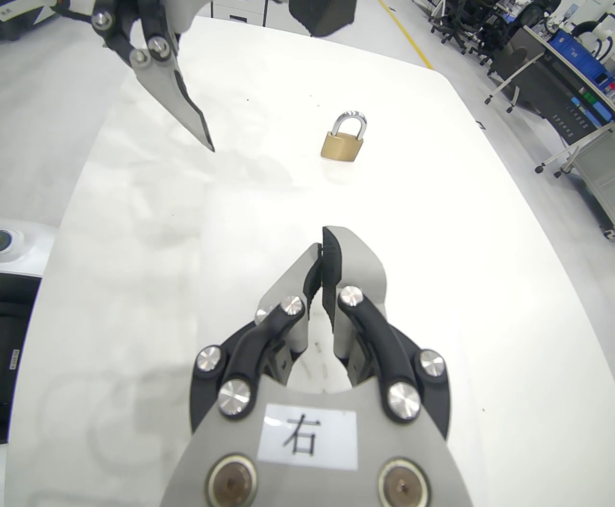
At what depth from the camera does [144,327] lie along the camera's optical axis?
0.534 ft

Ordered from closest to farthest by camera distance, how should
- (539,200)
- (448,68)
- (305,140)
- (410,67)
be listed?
(305,140) → (410,67) → (539,200) → (448,68)

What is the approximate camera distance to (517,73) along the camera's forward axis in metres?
2.205

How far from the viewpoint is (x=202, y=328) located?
0.560 feet

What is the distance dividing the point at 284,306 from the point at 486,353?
0.243 m

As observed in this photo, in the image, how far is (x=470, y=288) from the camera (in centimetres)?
24.5

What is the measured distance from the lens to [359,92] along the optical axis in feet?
1.248

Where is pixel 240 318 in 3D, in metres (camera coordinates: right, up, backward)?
(-0.053, -0.061, -0.179)

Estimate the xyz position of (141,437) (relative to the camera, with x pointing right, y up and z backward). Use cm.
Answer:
(-10.7, -12.6, -13.3)

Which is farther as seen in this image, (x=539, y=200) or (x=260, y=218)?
(x=539, y=200)

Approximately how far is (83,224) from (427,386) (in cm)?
26.8

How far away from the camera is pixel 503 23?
9.247ft

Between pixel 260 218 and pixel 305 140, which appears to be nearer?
pixel 260 218

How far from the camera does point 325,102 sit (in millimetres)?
345

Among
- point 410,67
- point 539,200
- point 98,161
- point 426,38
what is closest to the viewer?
point 98,161

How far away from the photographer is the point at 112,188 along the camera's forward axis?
0.209 m

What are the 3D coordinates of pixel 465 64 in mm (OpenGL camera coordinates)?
(2170, 2435, -2923)

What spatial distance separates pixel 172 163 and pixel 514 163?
2.644m

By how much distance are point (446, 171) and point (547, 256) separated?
18.8 cm

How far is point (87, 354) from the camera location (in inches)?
5.75

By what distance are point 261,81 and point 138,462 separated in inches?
17.31

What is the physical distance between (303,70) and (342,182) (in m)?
0.248

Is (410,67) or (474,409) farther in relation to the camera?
(410,67)
